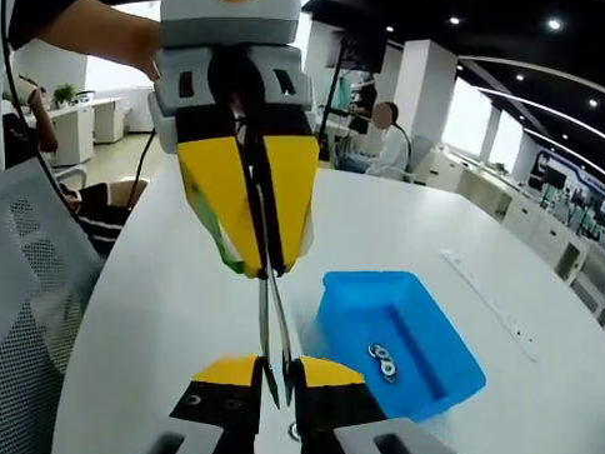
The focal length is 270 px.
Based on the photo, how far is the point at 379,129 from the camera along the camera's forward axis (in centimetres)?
210.1

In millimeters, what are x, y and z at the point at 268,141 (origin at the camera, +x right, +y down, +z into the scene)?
(-13, -32, 95)

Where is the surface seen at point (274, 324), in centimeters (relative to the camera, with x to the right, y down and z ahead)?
(-2.8, 10.0, 25.7)

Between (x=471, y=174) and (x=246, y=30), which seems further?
(x=471, y=174)

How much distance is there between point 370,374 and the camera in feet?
0.725

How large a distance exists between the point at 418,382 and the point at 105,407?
0.289m

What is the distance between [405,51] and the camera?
3.530 meters

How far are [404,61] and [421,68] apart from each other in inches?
18.00

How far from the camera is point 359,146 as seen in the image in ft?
7.325

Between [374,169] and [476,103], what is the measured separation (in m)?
4.375

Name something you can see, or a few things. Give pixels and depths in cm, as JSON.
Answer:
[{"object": "blue container", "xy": [404, 338], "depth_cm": 27.1}]

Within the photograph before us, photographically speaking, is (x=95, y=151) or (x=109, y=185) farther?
(x=95, y=151)

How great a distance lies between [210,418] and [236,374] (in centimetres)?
2.5

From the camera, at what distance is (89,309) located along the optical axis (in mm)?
198

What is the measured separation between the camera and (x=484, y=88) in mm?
4004

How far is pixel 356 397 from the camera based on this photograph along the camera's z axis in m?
0.072

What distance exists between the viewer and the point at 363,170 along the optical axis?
6.983 ft

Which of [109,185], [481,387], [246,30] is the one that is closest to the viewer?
[246,30]
